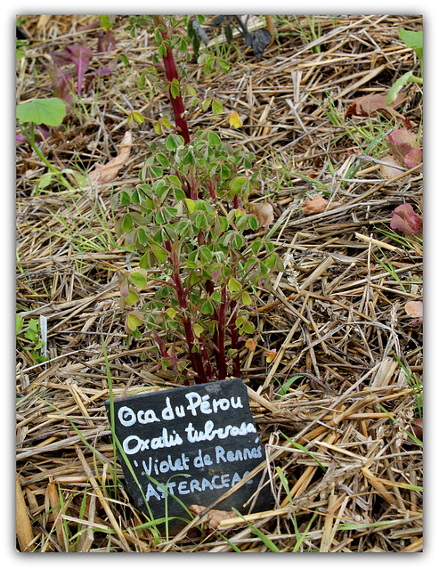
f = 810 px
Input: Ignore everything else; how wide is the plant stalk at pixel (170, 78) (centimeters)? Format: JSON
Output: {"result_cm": 1.1}
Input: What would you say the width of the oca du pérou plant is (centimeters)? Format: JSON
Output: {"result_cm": 13.8}
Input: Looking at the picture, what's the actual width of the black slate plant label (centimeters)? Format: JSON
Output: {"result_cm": 13.6}
